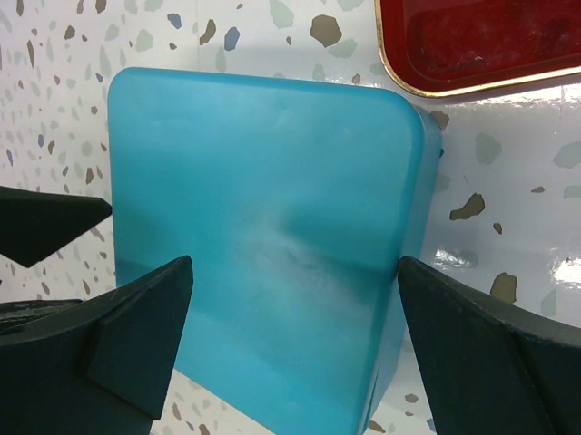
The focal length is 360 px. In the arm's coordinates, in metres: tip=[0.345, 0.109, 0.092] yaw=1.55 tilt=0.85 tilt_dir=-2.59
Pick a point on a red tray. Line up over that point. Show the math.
Red tray: at (442, 47)
Going straight down, the gripper lands at: (312, 256)
Offset right in the picture ≈ 0.039 m
Offset up in the picture ≈ 0.097 m
Picture right, in the arm's axes = (cos(yaw), sin(yaw)) = (cos(1.55), sin(1.55)) = (0.021, 1.000)
Picture up, in the arm's axes = (-sin(yaw), cos(yaw)) = (-1.000, 0.021)
Move = offset right × picture right + offset up × picture up = 0.039 × (0.021, 1.000) + 0.097 × (-1.000, 0.021) = (-0.096, 0.041) m
New position = tip + move = (0.345, 0.109) + (-0.096, 0.041) = (0.249, 0.150) m
Distance to move = √((-0.096)² + 0.041²) = 0.104 m
Lined up already (within 0.02 m)? 0.104 ≥ 0.02, so no
